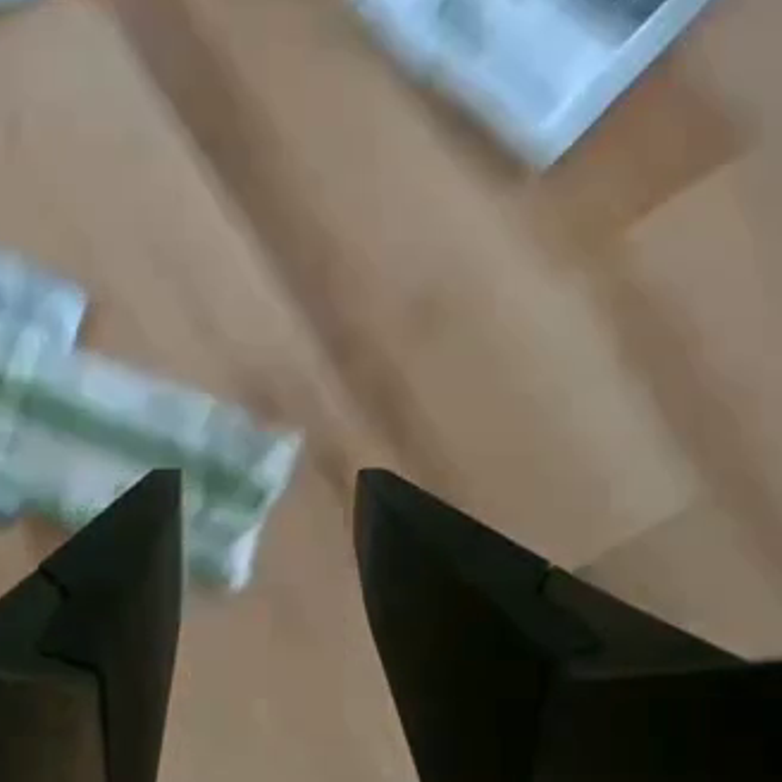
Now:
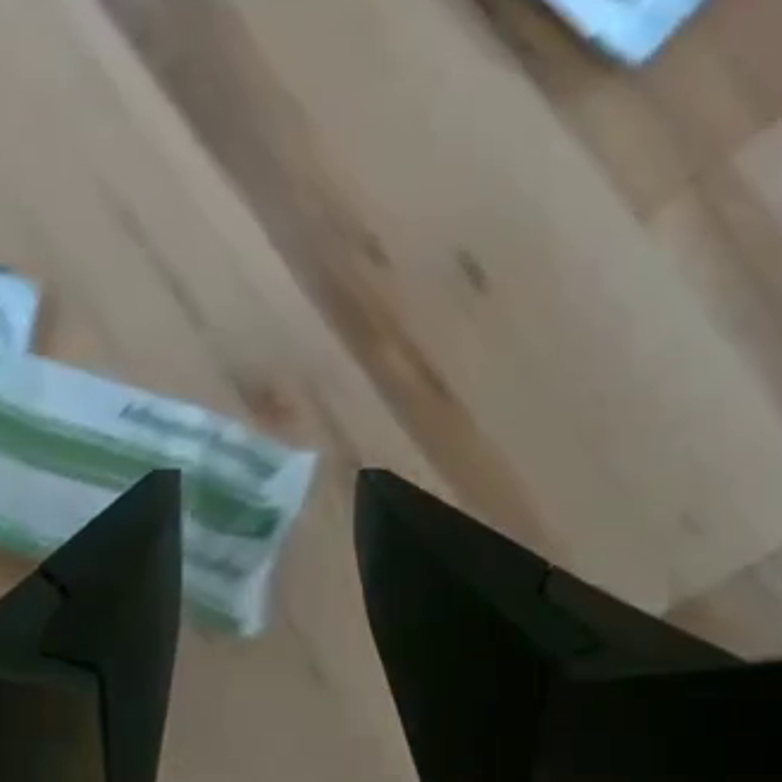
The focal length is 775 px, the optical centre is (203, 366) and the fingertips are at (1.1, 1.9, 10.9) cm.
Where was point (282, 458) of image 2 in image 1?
[273, 442]
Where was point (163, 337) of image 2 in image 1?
[185, 343]
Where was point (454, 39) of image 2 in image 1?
[416, 142]
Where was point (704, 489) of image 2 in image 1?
[600, 480]
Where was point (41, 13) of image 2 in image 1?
[104, 90]
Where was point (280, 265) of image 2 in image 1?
[283, 294]
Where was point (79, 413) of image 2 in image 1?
[112, 401]
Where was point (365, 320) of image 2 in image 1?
[345, 340]
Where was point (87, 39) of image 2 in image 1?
[141, 112]
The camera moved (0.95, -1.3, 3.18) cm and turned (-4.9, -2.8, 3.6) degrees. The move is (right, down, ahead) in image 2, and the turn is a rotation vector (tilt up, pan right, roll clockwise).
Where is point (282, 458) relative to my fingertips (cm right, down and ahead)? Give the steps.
Match in image 1: (273, 442)
Lens distortion: small
Without the rotation = (273, 442) rotated by (4.9, 2.8, -3.6) degrees = (314, 370)
Disparity in y = 370 - 458 = -88 px
Pixels from centre = 370 - 366 = 4 px
Depth = (focal length · move down - pixels from centre · move ahead) / disparity = (775 · (-1.3) - 4 · 3.18) / (-88) = (-1007.5 - 12.72) / (-88) = -1020.22 / (-88) = 11.6 cm
Right of the camera = (x - centre x) · depth / focal length = (282 - 203) · 11.6 / 775 = 1.2 cm
Down from the camera = (y - centre y) · depth / focal length = (458 - 366) · 11.6 / 775 = 1.4 cm
Offset = (right, down, depth) - fingertips = (1.2, 1.4, 11.6) - (1.1, 1.9, 10.9) = (0.1, -0.5, 0.7) cm
Is that point where the fingertips would close? maybe
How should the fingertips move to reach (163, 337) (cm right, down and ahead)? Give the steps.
Match in image 1: (185, 343)
Lens distortion: small
Without the rotation = (185, 343) rotated by (4.9, 2.8, -3.6) degrees = (219, 276)
Disparity in y = 276 - 337 = -61 px
Pixels from centre = 276 - 366 = -90 px
Depth = (focal length · move down - pixels from centre · move ahead) / disparity = (775 · (-1.3) - (-90) · 3.18) / (-61) = (-1007.5 - (-286.2)) / (-61) = -721.3 / (-61) = 11.8 cm
Right of the camera = (x - centre x) · depth / focal length = (163 - 203) · 11.8 / 775 = -0.6 cm
Down from the camera = (y - centre y) · depth / focal length = (337 - 366) · 11.8 / 775 = -0.4 cm
Offset = (right, down, depth) - fingertips = (-0.6, -0.4, 11.8) - (1.1, 1.9, 10.9) = (-1.7, -2.3, 0.9) cm
Is that point where the fingertips would close? no
